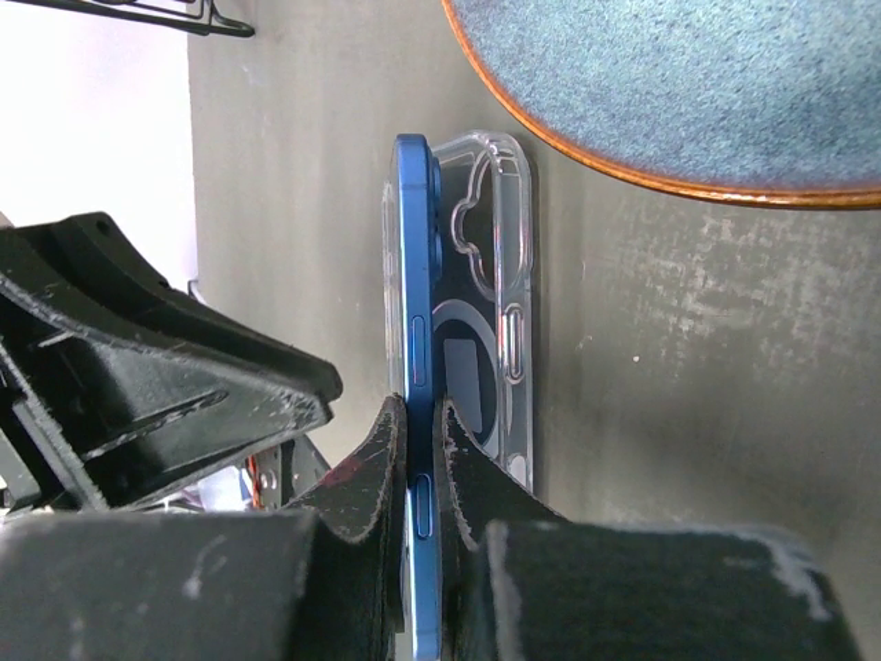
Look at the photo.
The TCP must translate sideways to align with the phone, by 0.003m left.
